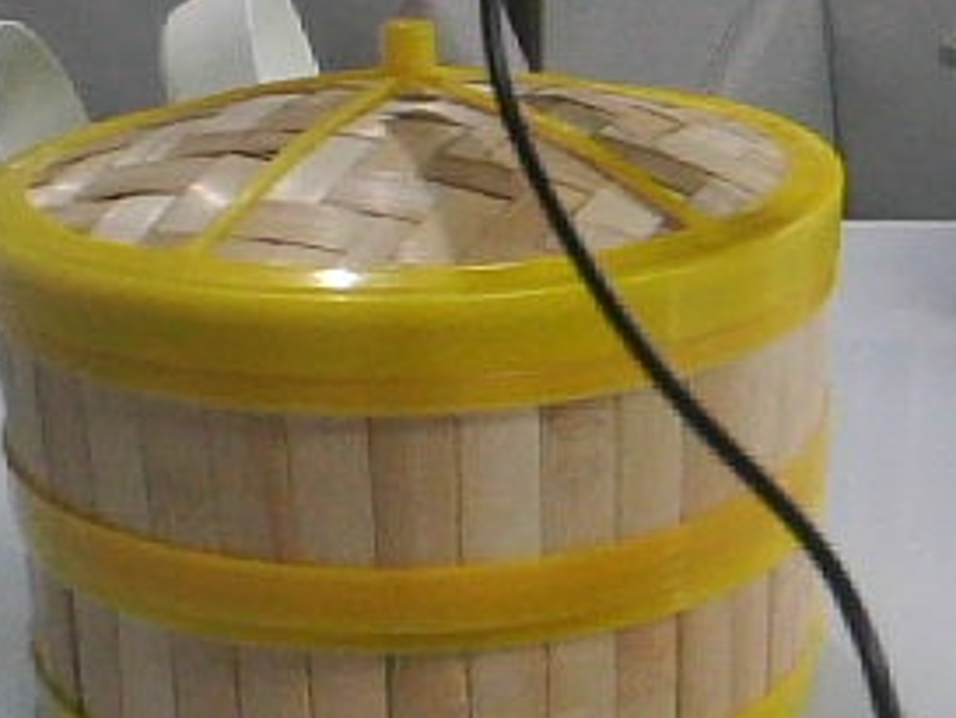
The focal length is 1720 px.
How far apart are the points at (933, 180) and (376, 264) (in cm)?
79.9
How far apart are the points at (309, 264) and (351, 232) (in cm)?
1.4
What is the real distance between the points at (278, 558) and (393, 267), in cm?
6.7
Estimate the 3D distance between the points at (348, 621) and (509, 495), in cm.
4.5
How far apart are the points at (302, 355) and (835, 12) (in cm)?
83.6
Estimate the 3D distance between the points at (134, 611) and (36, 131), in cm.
50.6
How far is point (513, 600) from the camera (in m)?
0.38
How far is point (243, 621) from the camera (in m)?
0.38
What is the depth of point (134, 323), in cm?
35.7
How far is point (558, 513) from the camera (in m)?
0.37
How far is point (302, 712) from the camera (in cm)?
38.9
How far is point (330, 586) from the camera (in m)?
0.37
